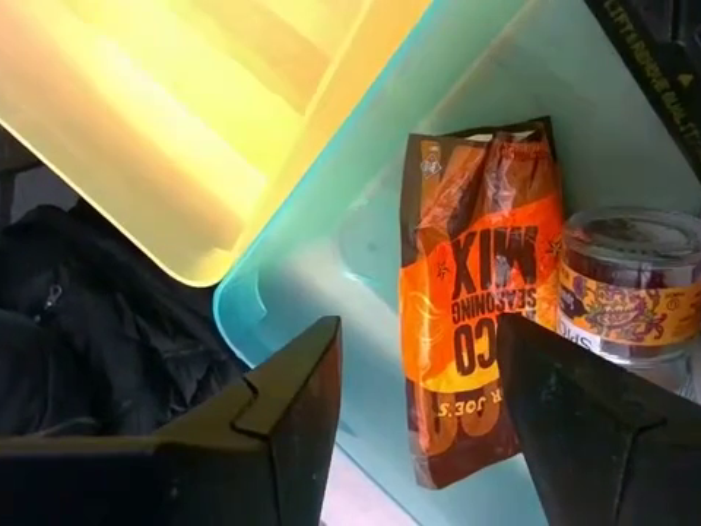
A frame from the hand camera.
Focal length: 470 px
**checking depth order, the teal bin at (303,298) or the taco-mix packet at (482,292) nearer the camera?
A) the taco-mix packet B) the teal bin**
A

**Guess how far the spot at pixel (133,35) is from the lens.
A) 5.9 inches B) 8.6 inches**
B

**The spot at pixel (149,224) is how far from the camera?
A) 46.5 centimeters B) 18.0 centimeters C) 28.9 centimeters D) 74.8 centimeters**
B

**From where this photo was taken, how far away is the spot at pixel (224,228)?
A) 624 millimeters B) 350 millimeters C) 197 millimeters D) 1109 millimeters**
C

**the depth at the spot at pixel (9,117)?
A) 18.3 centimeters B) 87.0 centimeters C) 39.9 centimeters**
A

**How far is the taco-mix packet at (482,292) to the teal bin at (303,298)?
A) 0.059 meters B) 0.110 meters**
B

